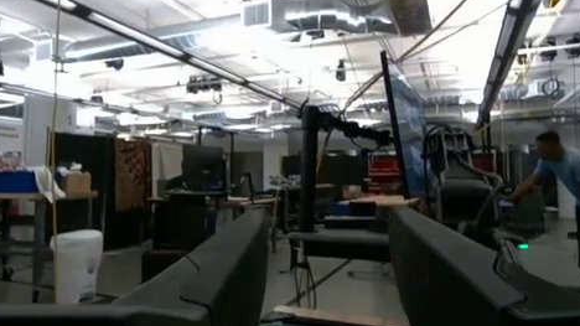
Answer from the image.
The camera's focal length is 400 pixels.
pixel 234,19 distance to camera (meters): 4.18
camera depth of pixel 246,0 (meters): 4.08
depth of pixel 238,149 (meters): 5.56
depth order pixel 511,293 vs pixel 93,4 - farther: pixel 93,4
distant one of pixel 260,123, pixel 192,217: pixel 260,123
